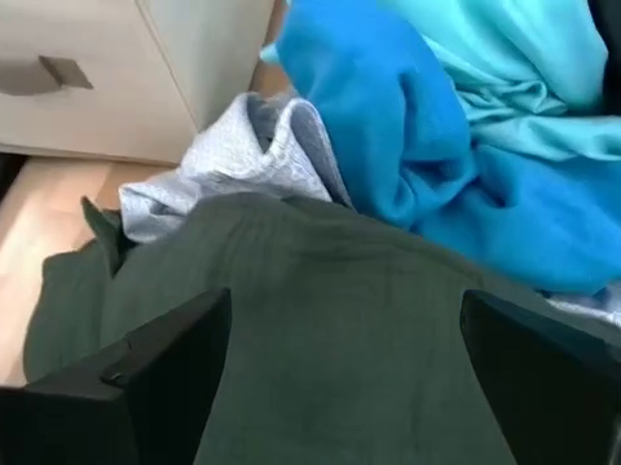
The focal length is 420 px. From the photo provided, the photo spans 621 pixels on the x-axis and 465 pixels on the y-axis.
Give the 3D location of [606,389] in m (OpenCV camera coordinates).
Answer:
(0.043, 0.023, 0.061)

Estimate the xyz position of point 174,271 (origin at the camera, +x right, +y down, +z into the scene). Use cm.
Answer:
(-6.3, 1.8, 19.1)

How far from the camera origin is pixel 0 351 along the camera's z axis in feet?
1.04

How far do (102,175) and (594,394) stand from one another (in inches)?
15.80

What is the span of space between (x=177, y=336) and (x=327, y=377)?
0.333 feet

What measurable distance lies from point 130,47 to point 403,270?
20.2 cm

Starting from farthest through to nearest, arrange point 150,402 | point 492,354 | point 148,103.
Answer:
1. point 148,103
2. point 492,354
3. point 150,402

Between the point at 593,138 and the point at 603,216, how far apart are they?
3.9 centimetres

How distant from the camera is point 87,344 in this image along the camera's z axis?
0.678 ft

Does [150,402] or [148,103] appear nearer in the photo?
[150,402]

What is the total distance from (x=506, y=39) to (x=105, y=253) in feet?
0.77

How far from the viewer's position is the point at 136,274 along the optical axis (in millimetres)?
204

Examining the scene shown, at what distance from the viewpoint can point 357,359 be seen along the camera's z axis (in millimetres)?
165

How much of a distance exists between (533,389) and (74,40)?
0.29m

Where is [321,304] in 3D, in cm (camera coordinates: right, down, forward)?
(0.4, 3.0, 17.3)

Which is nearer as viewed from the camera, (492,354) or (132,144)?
(492,354)

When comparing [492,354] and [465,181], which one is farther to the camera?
[465,181]

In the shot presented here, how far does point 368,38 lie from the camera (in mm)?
174

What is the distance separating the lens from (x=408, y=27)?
0.598 ft

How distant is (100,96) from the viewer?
28.9 cm

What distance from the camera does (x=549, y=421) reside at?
0.07m

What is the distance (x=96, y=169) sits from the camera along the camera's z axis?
15.09 inches

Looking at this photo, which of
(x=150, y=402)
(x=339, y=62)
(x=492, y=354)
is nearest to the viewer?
(x=150, y=402)
